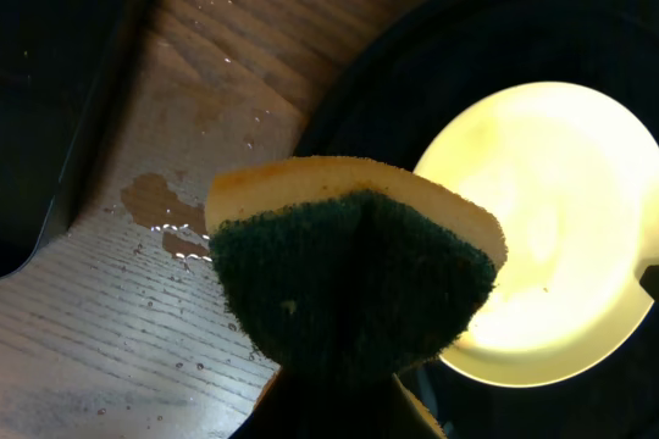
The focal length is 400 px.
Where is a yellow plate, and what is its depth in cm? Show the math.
Pixel: (547, 154)
Endpoints: (530, 84), (572, 375)
Size in pixels = sqrt((572 - 530)^2 + (375 - 84)^2) = 294 px
True size: about 19.3 cm
Depth = focal length * true size / size in pixels = 400 * 19.3 / 294 = 26.3 cm
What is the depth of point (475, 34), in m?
0.234
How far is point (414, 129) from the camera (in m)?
0.237
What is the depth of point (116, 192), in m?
0.219
